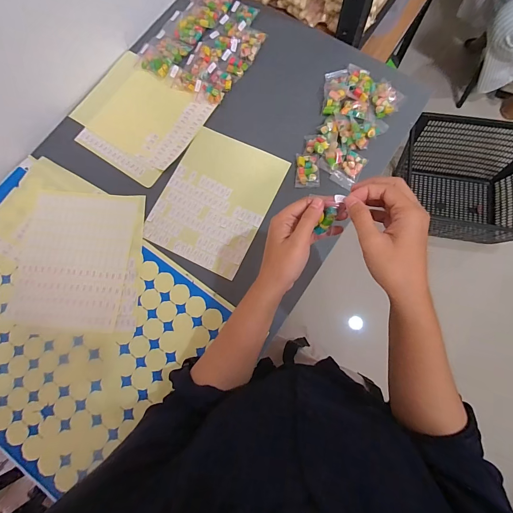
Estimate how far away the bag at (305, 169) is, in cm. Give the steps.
Edges: (307, 154), (307, 187)
Physical span ≈ 5.1 cm
Apparent span = 187 - 154 = 33 px
Focal length ≈ 290 px
Distance = focal length · physical span / apparent span = 290 · 5.1 / 33 = 44.8 cm
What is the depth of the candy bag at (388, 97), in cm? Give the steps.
Edges: (399, 92), (376, 117)
Physical span ≈ 5.5 cm
Apparent span = √((399 - 376)² + (117 - 92)²) = 34 px
Distance = focal length · physical span / apparent span = 290 · 5.5 / 34 = 46.9 cm
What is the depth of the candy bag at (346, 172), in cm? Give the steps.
Edges: (358, 153), (337, 184)
Physical span ≈ 5.7 cm
Apparent span = √((358 - 337)² + (184 - 153)²) = 37 px
Distance = focal length · physical span / apparent span = 290 · 5.7 / 37 = 44.7 cm
